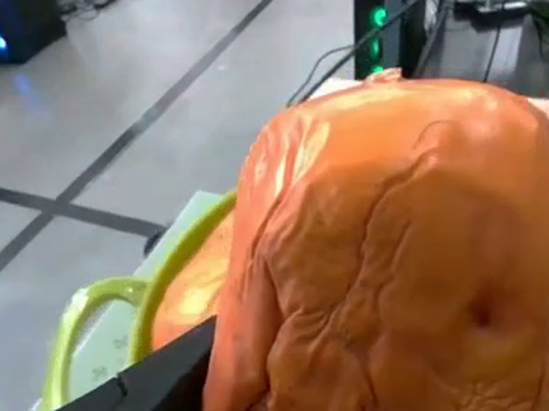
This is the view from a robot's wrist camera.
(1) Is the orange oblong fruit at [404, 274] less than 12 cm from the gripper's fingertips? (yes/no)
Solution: Yes
